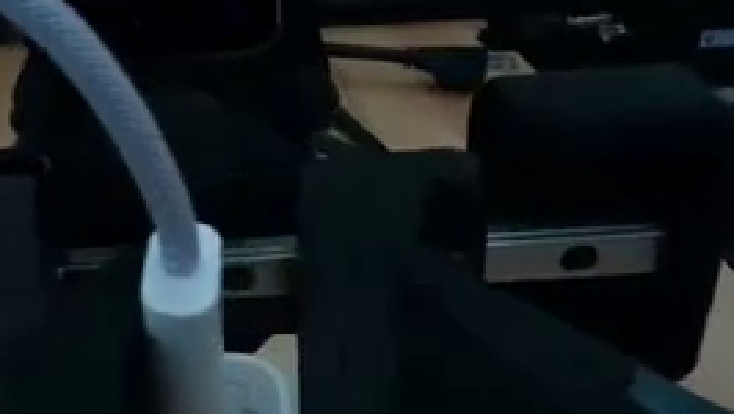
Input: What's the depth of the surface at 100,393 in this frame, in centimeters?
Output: Around 7.0 cm.
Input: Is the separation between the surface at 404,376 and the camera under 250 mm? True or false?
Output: True.
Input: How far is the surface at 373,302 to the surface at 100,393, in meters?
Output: Around 0.062 m.
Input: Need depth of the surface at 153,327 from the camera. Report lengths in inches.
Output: Around 3.3 in.
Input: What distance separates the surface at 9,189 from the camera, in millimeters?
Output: Around 135 mm.
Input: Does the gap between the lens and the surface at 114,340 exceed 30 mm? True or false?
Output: True.
